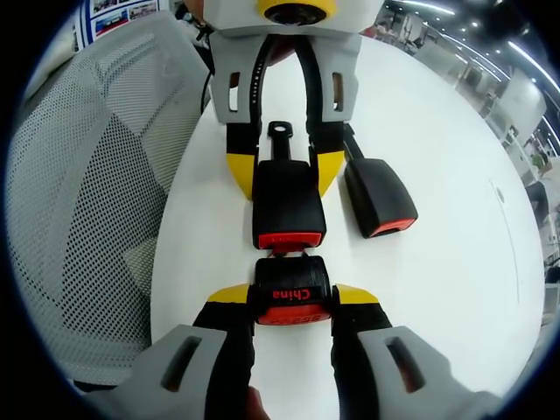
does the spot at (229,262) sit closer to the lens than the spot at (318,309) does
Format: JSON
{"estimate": false}
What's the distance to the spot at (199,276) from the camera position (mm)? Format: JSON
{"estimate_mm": 129}
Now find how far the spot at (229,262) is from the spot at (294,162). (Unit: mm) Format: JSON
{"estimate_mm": 98}
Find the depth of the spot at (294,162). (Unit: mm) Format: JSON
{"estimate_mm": 154}
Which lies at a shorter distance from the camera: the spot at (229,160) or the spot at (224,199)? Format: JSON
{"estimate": "spot at (229,160)"}
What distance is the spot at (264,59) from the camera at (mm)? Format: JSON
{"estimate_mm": 87}
